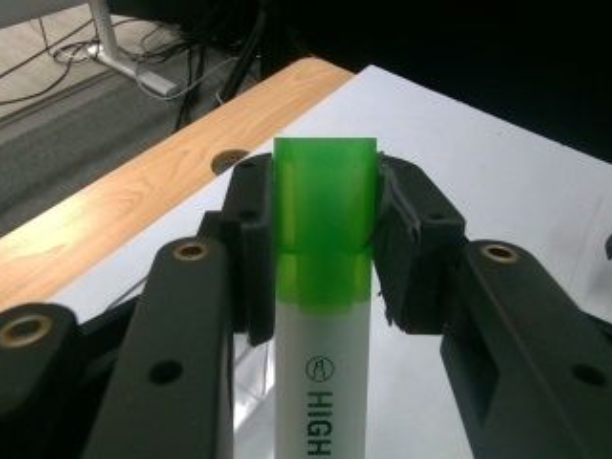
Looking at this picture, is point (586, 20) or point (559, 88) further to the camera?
point (559, 88)

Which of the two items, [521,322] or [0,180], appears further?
[0,180]

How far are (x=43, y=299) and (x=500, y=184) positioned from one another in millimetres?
421

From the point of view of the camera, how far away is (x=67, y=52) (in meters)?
1.789

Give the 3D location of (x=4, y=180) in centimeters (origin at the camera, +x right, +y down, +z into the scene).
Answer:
(-94.0, -15.2, 126.0)

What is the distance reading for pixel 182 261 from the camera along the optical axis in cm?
7.4

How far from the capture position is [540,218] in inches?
15.38

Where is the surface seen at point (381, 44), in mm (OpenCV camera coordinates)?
(236, -578, 1303)

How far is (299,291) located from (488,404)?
0.166 feet

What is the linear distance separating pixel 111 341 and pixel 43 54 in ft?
7.107

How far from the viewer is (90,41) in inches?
72.88

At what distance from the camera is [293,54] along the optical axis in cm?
150.3

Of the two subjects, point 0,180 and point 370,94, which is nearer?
point 370,94

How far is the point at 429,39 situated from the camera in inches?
47.53

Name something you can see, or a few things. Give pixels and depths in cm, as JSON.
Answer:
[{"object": "green cap", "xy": [326, 224], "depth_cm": 10.3}]

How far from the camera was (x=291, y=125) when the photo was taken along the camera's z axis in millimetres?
453

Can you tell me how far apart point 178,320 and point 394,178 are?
0.063 m

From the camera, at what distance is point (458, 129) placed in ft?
1.567
